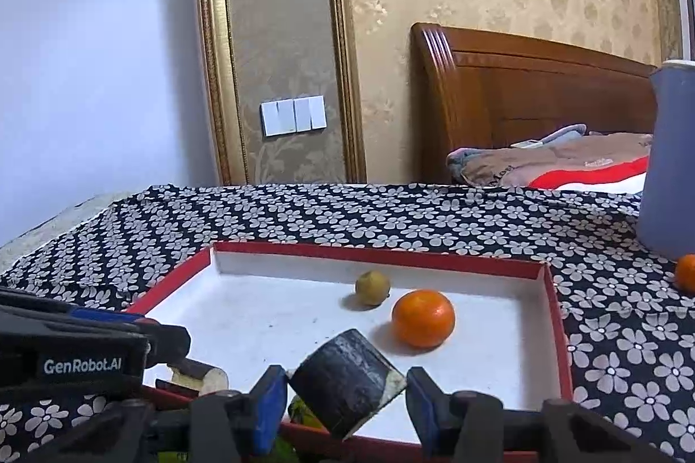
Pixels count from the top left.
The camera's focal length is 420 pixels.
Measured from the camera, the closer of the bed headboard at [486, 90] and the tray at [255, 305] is the tray.
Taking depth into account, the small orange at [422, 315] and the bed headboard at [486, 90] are 48.0 inches apart.
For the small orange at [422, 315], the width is 1.8 inches.
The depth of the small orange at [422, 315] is 11.1 inches.
